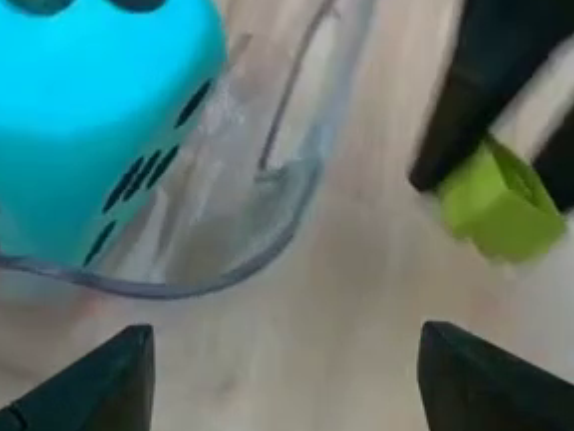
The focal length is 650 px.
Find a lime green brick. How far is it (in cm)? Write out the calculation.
Location: (501, 216)
Edges: (461, 170), (542, 252)
Apparent span = sqrt((542 - 461)**2 + (252 - 170)**2) = 115 px
True span ~ 3.5 cm
Depth = focal length * true span / apparent span = 650 * 3.5 / 115 = 19.8 cm
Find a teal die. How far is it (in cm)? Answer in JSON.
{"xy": [4, 36], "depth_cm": 13.2}
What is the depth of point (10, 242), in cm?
14.7
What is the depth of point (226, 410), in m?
0.20
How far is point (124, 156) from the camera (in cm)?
13.6
